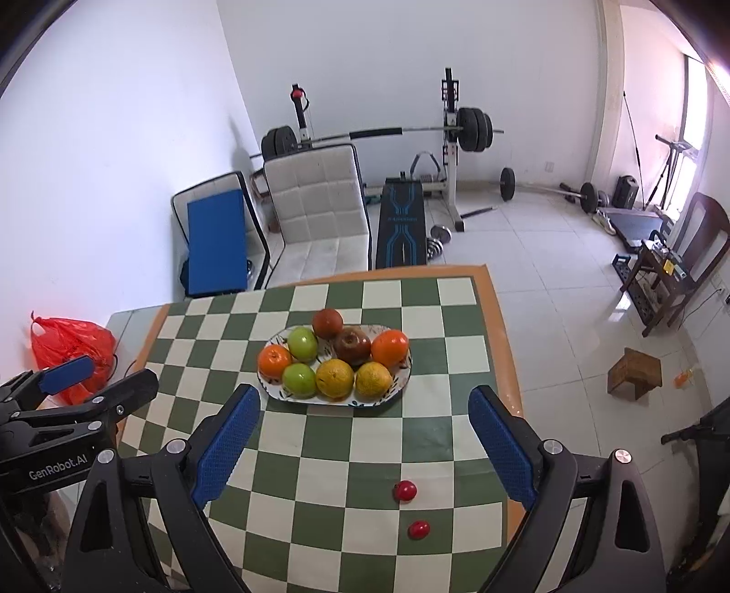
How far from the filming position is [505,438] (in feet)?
0.258

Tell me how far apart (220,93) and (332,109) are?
815 mm

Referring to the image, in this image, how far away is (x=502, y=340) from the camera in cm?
46.6

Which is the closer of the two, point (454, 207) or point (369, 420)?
point (369, 420)

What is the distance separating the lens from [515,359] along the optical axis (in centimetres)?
114.9

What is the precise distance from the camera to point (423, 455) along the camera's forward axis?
0.369 meters

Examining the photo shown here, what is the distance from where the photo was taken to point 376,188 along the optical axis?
2.057 metres

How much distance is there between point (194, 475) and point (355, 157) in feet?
3.618

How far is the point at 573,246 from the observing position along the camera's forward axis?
1557 mm

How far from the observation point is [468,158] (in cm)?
190.7

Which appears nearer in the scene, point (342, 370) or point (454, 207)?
point (342, 370)

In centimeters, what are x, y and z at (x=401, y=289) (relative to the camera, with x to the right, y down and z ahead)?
(7.9, -4.2, 57.8)

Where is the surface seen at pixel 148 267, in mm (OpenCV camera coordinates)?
(-899, -174, 913)

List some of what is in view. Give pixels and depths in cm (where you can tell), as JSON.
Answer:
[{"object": "oval patterned plate", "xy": [402, 381], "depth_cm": 42.7}, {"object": "red plastic bag", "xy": [73, 342]}, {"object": "small wooden stool", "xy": [635, 372]}]

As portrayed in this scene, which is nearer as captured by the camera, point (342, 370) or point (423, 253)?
point (342, 370)

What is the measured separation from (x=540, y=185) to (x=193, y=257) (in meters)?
2.653

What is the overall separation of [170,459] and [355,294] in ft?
1.746

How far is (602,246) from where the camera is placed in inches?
60.24
